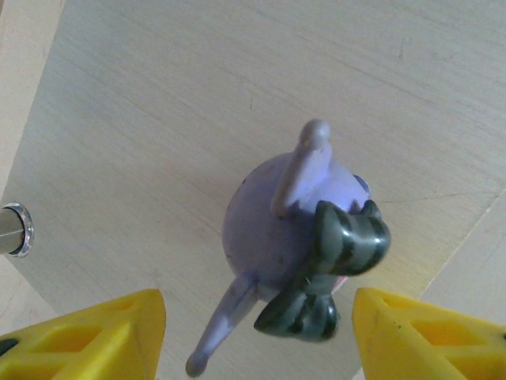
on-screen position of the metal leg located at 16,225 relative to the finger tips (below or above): Above.
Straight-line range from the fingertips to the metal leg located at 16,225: 152 mm.
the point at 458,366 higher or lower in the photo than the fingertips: Lower.
